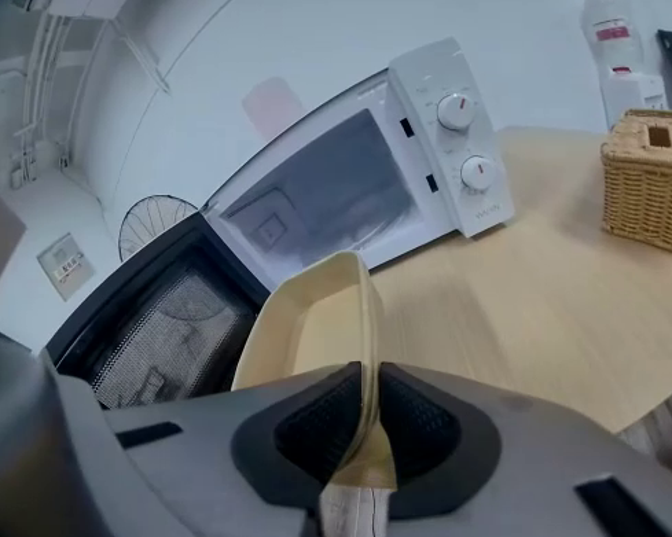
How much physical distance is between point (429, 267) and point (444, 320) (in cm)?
10.7

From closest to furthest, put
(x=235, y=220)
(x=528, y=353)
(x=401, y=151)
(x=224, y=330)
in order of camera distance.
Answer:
(x=528, y=353) < (x=401, y=151) < (x=224, y=330) < (x=235, y=220)

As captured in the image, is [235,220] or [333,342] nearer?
[333,342]

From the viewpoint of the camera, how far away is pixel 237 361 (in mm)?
308

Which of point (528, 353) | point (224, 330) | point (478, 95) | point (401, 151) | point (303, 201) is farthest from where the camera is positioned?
point (303, 201)

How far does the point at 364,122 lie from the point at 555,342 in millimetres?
323

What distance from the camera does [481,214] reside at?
0.241 metres

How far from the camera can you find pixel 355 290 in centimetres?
19.7

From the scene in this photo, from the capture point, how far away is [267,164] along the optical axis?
0.922 ft

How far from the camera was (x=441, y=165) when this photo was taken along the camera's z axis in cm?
22.0

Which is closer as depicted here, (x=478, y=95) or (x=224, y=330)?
(x=478, y=95)

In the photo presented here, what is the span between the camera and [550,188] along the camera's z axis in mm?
239

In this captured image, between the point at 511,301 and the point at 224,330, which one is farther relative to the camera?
the point at 224,330

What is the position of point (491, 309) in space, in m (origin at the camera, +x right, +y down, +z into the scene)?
(0.164, 0.045, 0.182)

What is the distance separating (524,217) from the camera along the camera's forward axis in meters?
0.238

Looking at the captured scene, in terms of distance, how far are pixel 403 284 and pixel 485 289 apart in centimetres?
12.2

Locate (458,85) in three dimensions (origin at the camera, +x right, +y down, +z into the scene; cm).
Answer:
(12.8, -20.7, 16.1)

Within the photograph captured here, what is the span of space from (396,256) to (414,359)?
183 mm

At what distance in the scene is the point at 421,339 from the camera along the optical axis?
214 mm

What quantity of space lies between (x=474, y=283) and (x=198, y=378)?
15.47 inches

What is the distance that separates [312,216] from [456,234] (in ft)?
1.357

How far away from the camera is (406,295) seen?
0.282m

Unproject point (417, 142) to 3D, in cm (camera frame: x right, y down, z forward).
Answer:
(10.2, -16.9, 23.6)
